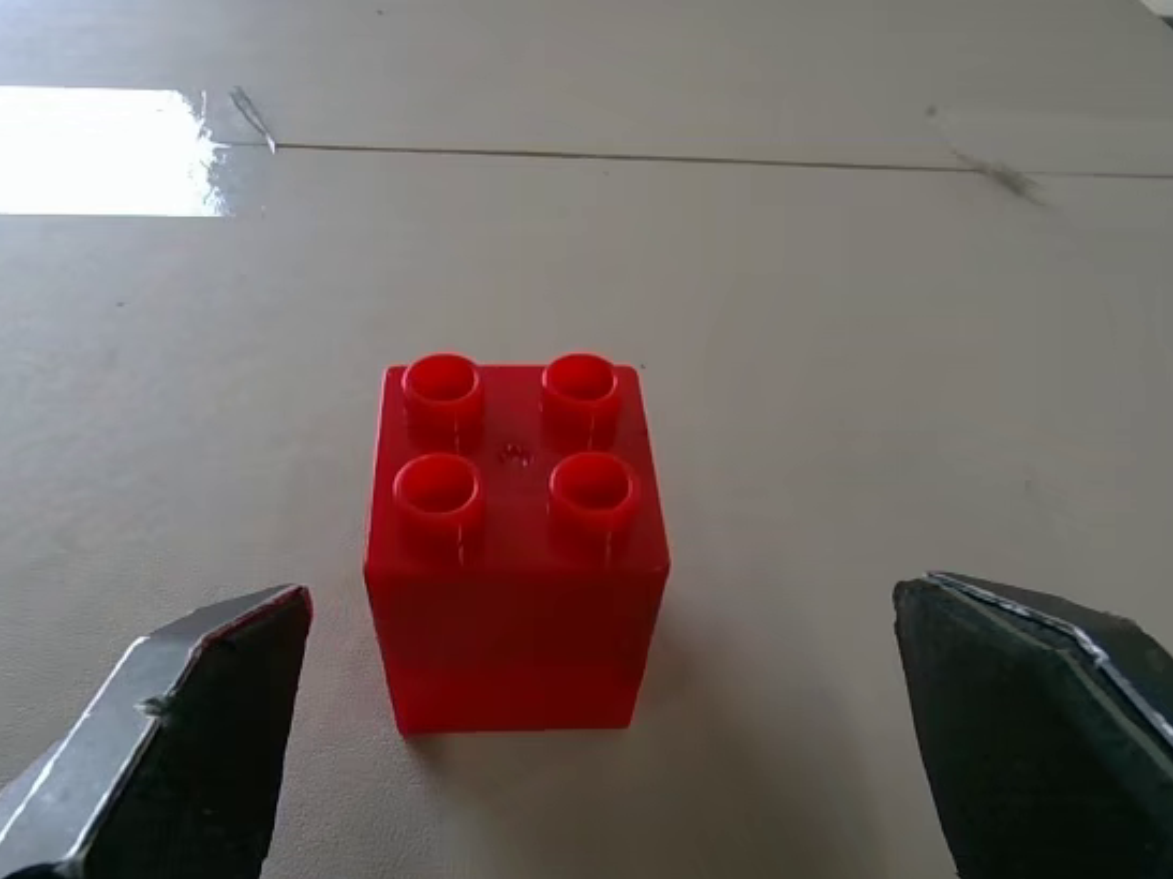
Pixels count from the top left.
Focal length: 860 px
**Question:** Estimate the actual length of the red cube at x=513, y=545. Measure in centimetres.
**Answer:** 5.0

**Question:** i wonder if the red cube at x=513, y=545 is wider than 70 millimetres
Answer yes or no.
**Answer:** No.

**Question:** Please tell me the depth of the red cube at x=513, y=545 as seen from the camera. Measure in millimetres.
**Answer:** 100

